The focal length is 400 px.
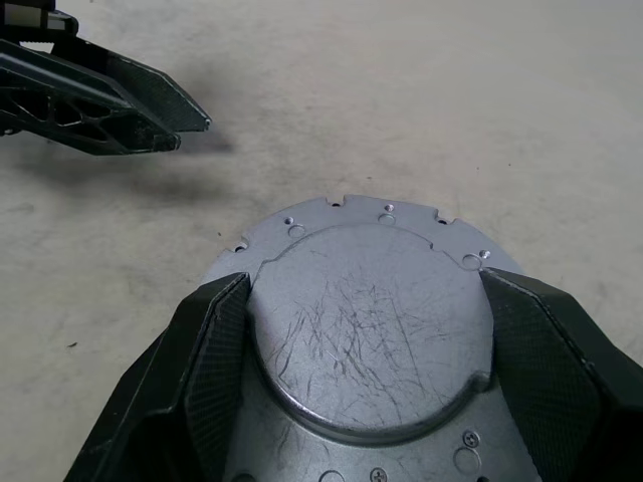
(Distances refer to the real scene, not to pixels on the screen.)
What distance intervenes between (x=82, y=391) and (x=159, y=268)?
0.04m

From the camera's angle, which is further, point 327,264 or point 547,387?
point 327,264

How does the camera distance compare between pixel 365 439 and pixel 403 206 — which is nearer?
pixel 365 439

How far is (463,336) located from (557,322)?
0.02m

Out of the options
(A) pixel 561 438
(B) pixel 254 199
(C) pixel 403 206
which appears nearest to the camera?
(A) pixel 561 438

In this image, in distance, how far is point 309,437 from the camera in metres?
0.08

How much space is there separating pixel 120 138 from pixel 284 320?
0.299ft

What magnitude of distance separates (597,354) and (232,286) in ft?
0.23

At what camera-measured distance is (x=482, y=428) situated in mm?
80

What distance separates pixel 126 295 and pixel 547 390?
0.12 metres

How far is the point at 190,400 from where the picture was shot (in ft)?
0.20

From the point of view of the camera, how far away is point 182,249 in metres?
0.14

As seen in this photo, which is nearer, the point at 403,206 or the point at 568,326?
the point at 568,326

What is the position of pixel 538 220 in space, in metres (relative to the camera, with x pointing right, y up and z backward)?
(0.084, 0.009, -0.152)

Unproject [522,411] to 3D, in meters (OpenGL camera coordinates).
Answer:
(0.040, -0.033, -0.077)

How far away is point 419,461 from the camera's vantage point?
0.08 meters

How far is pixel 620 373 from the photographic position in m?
0.06

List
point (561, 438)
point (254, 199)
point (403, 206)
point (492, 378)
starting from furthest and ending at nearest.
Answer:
point (254, 199) → point (403, 206) → point (492, 378) → point (561, 438)

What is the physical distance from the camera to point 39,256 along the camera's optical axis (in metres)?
0.14

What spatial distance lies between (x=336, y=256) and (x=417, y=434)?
4.6 centimetres

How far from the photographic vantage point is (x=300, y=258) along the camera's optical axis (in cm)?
10.5

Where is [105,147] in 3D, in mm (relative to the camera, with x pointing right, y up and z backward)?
(-75, 34, -139)

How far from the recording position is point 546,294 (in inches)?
3.03
